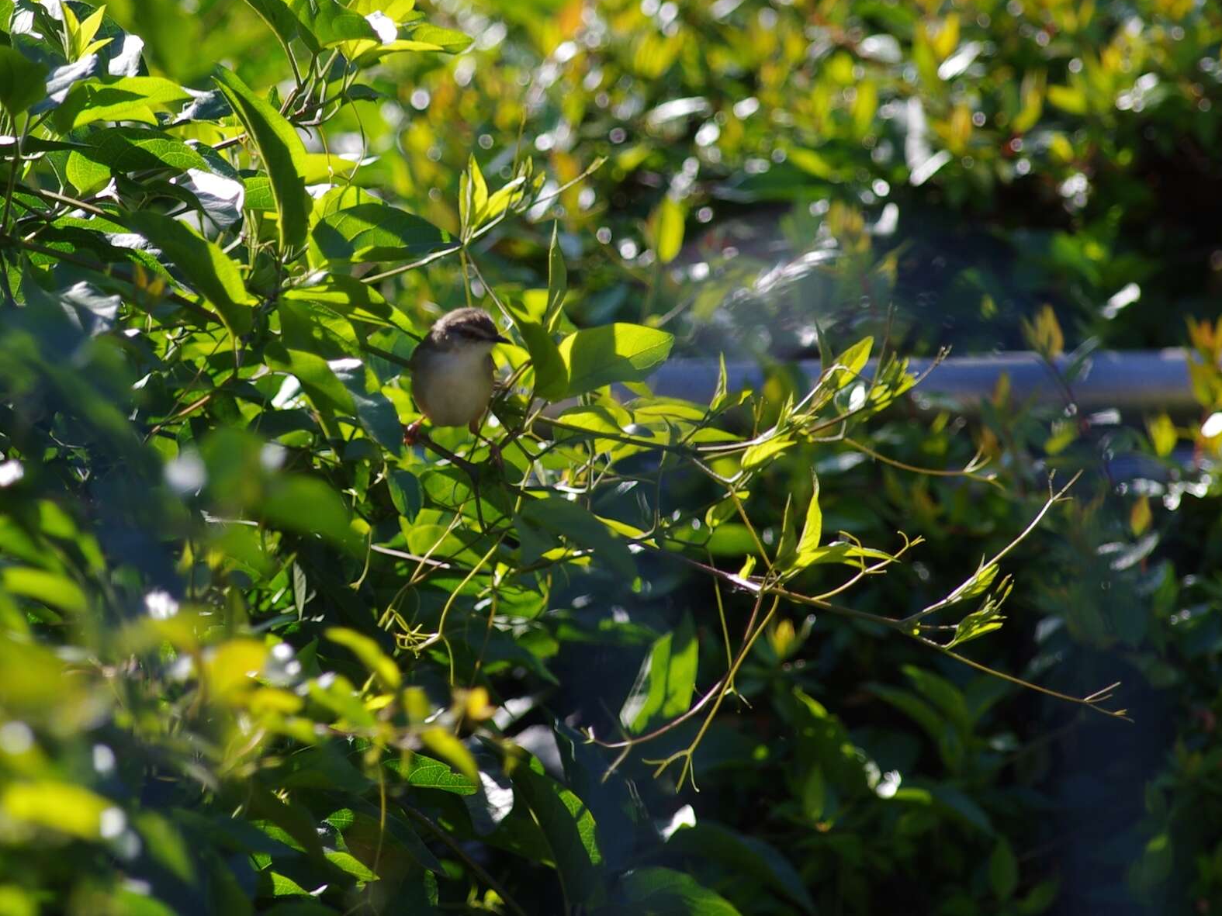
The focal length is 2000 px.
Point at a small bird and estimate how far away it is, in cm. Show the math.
Location: (454, 371)
Endpoints: (413, 443), (473, 306)
Apparent size = sqrt((473 - 413)^2 + (443 - 306)^2) = 150 px
Real size: about 6.6 cm
Depth = focal length * real size / apparent size = 2000 * 6.6 / 150 = 88.0 cm
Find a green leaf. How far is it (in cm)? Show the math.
Location: (273, 155)
Endpoints: (223, 67), (306, 241)
Apparent size = sqrt((306 - 223)^2 + (241 - 67)^2) = 193 px
Real size: about 7.8 cm
Depth = focal length * real size / apparent size = 2000 * 7.8 / 193 = 80.8 cm
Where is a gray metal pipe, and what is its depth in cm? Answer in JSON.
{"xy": [984, 375], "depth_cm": 127.2}
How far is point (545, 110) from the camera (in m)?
1.516
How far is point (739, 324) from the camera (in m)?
1.282
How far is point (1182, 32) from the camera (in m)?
1.500
